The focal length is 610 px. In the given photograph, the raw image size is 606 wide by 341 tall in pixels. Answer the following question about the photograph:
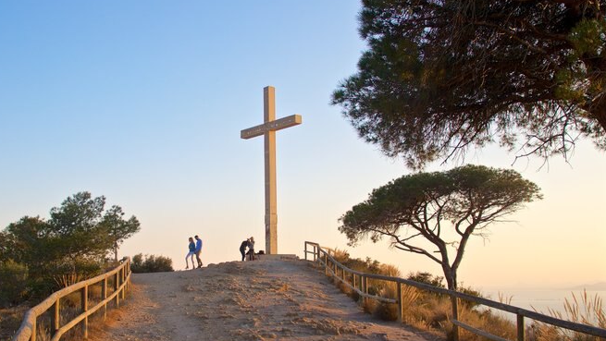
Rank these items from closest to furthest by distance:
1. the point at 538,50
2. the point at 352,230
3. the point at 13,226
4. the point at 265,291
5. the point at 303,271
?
1. the point at 538,50
2. the point at 265,291
3. the point at 303,271
4. the point at 352,230
5. the point at 13,226

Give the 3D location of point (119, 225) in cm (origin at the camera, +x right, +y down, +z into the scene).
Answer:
(-963, 292, 3126)

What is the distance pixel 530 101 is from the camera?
929 centimetres

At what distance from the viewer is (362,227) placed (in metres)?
26.6

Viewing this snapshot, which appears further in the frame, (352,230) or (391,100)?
(352,230)

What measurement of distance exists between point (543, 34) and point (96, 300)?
33.4 feet

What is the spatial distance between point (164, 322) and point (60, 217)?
20.1m

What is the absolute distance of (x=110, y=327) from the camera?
1097cm

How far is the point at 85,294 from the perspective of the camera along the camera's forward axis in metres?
9.51

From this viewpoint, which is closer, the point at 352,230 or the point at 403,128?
the point at 403,128

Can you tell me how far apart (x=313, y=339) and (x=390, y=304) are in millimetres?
2903

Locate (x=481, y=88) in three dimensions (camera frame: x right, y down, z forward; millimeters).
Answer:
(2663, -1243, 9283)

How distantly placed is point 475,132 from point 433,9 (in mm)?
2351

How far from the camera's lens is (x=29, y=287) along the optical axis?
17.9 metres

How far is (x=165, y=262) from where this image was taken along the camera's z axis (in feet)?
93.2

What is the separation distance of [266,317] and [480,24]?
22.5 ft

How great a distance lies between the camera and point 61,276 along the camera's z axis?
16.1 m

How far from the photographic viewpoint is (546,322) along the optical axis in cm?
770

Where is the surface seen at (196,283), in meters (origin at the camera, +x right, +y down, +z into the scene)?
(-3.30, 3.48, 18.62)

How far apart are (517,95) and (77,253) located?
20.1 metres

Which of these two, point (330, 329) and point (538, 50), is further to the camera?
point (330, 329)

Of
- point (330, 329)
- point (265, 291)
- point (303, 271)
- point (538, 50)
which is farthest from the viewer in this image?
point (303, 271)

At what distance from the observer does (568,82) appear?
7.08m
